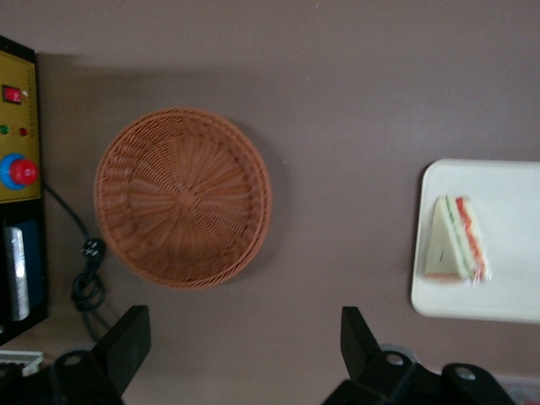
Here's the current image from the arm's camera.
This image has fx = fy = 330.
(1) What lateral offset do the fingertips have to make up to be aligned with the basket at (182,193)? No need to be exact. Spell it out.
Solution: Left fourteen centimetres
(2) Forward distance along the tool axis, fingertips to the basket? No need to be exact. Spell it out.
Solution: Forty-one centimetres
